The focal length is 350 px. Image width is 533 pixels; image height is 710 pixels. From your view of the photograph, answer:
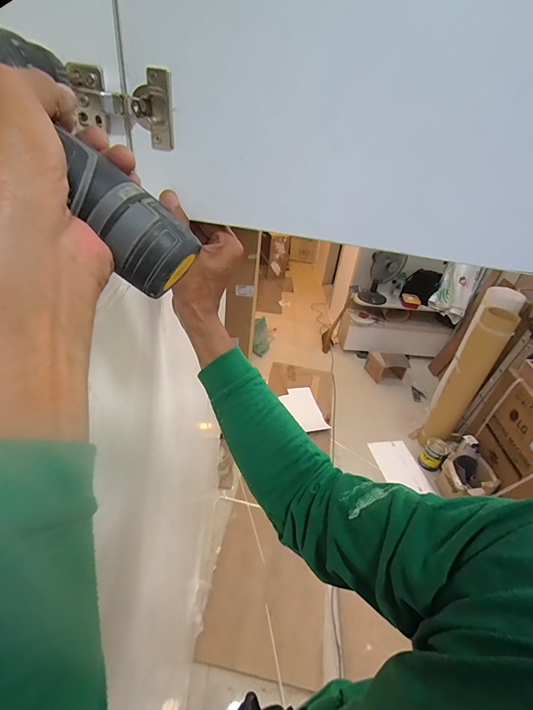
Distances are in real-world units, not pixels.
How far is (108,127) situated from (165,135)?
0.06 meters

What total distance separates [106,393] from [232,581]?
1.91 meters

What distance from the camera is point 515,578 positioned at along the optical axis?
21.4 centimetres

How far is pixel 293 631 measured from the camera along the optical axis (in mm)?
1742

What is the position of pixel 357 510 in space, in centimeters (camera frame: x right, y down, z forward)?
(8.5, 14.5, 32.9)

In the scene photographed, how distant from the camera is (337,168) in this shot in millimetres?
938

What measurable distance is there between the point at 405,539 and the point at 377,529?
3.4 cm

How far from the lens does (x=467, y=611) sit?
0.741 feet

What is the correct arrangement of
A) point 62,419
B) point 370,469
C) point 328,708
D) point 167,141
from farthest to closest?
point 370,469 → point 328,708 → point 167,141 → point 62,419

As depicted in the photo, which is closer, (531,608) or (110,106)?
(531,608)

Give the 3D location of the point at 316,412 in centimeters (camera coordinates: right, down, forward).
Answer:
(41.2, 48.0, 292.4)

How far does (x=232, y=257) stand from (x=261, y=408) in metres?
0.18

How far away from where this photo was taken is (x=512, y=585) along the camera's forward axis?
0.21m

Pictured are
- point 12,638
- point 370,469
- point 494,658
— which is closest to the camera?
point 12,638

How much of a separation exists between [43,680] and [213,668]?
6.267 feet

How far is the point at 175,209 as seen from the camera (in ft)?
1.23

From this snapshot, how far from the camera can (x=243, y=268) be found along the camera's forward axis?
2067 millimetres

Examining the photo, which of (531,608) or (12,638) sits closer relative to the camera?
(12,638)

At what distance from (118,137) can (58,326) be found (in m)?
0.29

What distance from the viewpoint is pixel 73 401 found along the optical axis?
0.523 feet

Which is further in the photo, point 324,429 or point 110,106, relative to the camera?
point 324,429

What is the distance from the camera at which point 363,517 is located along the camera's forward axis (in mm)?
322

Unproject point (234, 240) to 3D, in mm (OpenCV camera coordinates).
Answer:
(-37, -131, 401)
